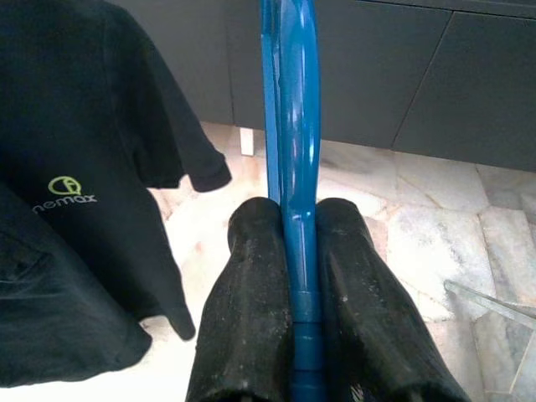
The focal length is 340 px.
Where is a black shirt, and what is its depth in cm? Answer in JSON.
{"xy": [75, 192], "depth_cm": 31.8}
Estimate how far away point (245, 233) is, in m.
0.08
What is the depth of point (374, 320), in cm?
5.8
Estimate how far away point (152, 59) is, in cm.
26.9
